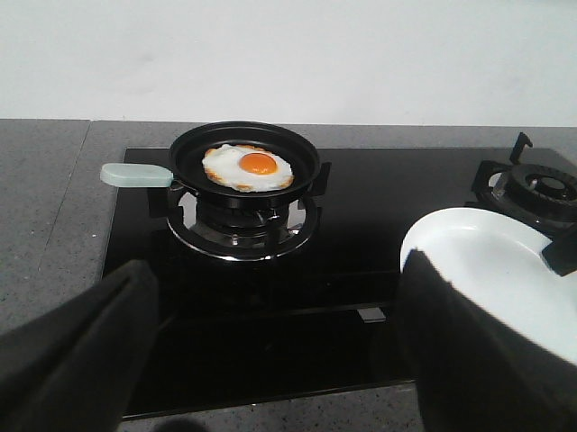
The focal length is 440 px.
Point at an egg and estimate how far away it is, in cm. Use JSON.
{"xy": [247, 168], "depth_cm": 48.0}
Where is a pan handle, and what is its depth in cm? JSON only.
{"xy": [114, 175], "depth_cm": 36.6}
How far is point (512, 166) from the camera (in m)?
0.694
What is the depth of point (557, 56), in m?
0.810
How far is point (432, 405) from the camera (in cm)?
9.5
